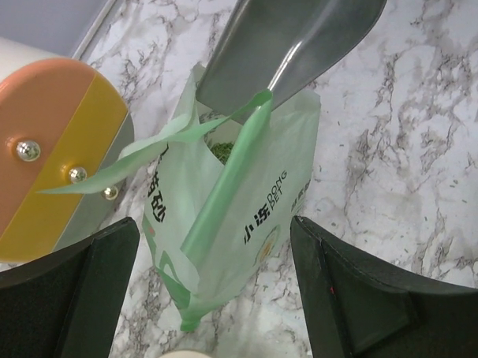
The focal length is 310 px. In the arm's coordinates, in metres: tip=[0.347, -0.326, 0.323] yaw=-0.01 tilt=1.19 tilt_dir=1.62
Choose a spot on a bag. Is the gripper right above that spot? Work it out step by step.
Bag: pixel (215, 217)
Going straight down, the gripper lands at: (216, 227)
Offset right in the picture ≈ 0.000 m
Offset up in the picture ≈ 0.005 m
Picture right, in the arm's axes = (cos(yaw), sin(yaw)) = (cos(-0.01), sin(-0.01)) = (1.000, -0.010)
Picture up, in the arm's axes = (-sin(yaw), cos(yaw)) = (0.010, 1.000)
Move = offset right * picture right + offset up * picture up = 0.000 * (1.000, -0.010) + 0.005 * (0.010, 1.000) = (0.000, 0.005) m
New position = tip + move = (0.347, -0.326) + (0.000, 0.005) = (0.347, -0.321) m
Distance to move = sqrt(0.000^2 + 0.005^2) = 0.005 m
Lined up (within 0.02 m)? 0.005 < 0.02, so yes
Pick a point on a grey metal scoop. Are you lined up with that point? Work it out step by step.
Grey metal scoop: pixel (282, 39)
Going straight down, the gripper lands at: (216, 227)
Offset right in the picture ≈ 0.042 m
Offset up in the picture ≈ 0.128 m
Picture right, in the arm's axes = (cos(yaw), sin(yaw)) = (cos(-0.01), sin(-0.01)) = (1.000, -0.010)
Picture up, in the arm's axes = (-sin(yaw), cos(yaw)) = (0.010, 1.000)
Move = offset right * picture right + offset up * picture up = 0.042 * (1.000, -0.010) + 0.128 * (0.010, 1.000) = (0.043, 0.128) m
New position = tip + move = (0.347, -0.326) + (0.043, 0.128) = (0.390, -0.198) m
Distance to move = sqrt(0.043^2 + 0.128^2) = 0.135 m
Lined up (within 0.02 m)? 0.135 >= 0.02, so no
